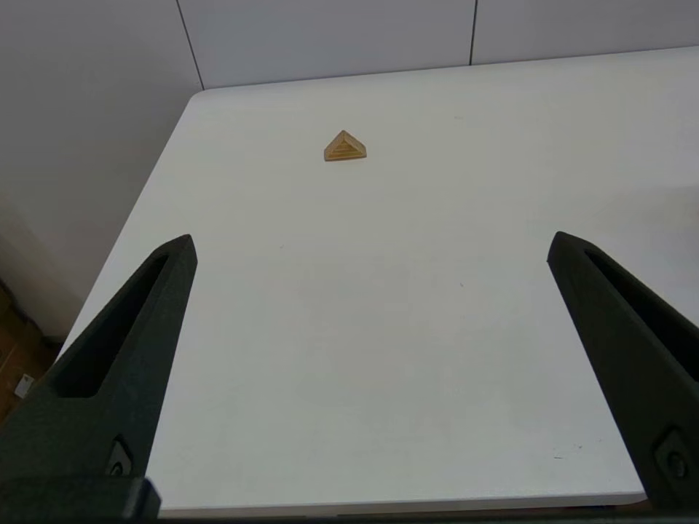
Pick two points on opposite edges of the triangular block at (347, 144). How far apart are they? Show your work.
Actual size: about 4.0 cm
Endpoints: (326, 146), (362, 144)
Size in pixels = sqrt((362 - 326)^2 + (146 - 144)^2) = 36 px
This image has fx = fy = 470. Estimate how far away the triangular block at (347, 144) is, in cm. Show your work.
Distance = focal length * actual size / size in pixels = 470 * 4.0 / 36 = 52.2 cm
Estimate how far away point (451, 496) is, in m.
0.27
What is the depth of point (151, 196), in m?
0.51
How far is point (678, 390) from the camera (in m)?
0.07
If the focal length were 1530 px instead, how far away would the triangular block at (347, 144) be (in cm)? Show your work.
Distance = focal length * actual size / size in pixels = 1530 * 4.0 / 36 = 170.0 cm
